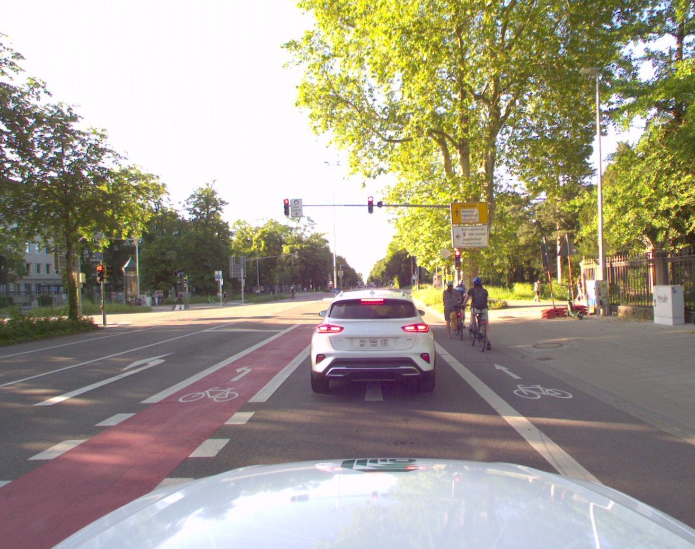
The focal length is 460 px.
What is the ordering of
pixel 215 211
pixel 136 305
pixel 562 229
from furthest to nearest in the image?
pixel 562 229 → pixel 215 211 → pixel 136 305

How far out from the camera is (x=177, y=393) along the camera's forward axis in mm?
6917

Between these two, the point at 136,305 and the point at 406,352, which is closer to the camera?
the point at 406,352

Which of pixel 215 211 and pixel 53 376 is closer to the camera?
pixel 53 376

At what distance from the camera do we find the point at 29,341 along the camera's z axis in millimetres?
17691

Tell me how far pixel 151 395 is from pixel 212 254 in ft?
204

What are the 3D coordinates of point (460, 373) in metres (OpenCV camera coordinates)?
(1.99, 1.72, 7.90)

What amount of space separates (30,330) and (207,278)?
45543mm

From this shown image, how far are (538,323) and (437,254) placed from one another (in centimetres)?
852

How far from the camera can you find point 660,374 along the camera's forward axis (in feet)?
22.7

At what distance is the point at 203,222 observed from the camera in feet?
209

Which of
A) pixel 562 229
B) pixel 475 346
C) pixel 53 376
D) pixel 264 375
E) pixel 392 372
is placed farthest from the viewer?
pixel 562 229

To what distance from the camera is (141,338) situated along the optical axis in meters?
15.7

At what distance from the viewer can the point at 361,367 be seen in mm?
6101

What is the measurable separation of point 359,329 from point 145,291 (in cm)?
6040

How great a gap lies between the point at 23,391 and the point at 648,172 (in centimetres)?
1831

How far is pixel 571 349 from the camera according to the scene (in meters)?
9.78

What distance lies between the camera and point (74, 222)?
20016 mm

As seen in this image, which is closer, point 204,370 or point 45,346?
point 204,370

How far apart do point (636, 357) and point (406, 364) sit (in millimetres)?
4954

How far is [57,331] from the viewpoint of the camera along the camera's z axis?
19451mm

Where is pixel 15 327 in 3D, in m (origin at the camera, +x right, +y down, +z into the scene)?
(-12.15, 1.95, 17.61)

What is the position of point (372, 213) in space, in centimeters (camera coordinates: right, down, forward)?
(127, -295, 2254)
